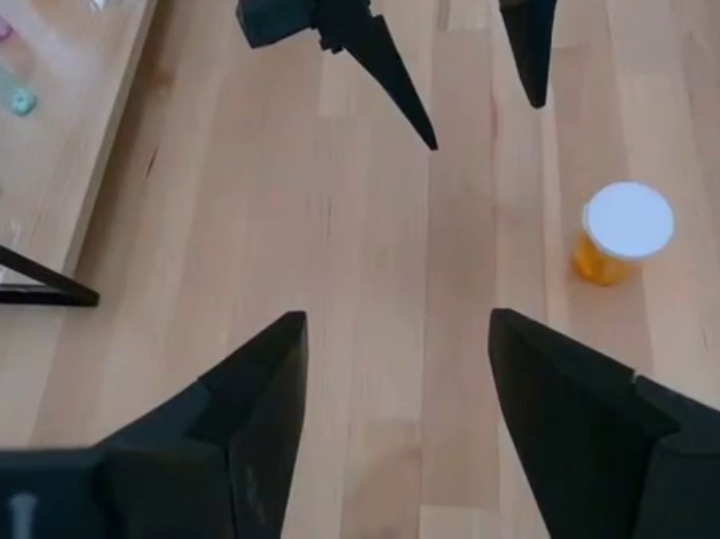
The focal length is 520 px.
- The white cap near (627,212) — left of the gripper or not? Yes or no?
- No
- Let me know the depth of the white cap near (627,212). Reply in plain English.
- Approximately 29 cm.
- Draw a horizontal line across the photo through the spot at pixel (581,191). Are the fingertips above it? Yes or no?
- No.
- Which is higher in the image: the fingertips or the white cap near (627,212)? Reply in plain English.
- In the image, the white cap near (627,212) appears higher than the fingertips.
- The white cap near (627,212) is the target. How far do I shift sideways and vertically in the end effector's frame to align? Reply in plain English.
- It's 14 cm right and 3 cm down.
